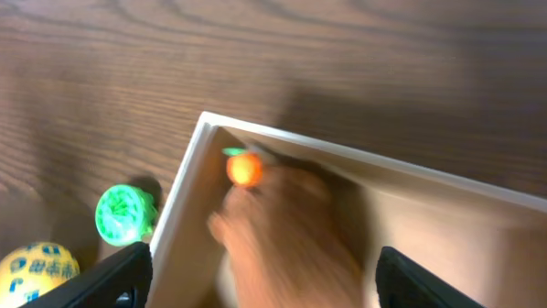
In the direction the fingers point, how far is the container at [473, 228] ahead of the jaws?
a. 14.2cm
b. 9.1cm
c. 34.4cm
d. 22.1cm
Answer:
b
distance gripper fingertips→the round green spoked toy?
a. 20.3cm
b. 31.5cm
c. 13.1cm
Answer:
a
How much should the claw move across and up or down to aim at the brown plush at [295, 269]?
a. 1.9cm right, 4.5cm up
b. 1.9cm right, 4.5cm down
Answer:
b
Along the gripper's pointing direction, how far is the fingertip plane from the brown plush?
a. 4.5cm
b. 13.0cm
c. 7.7cm
d. 2.7cm
Answer:
a
left/right distance from the fingertips to the container
a. 14.4cm left
b. 14.4cm right
Answer:
b
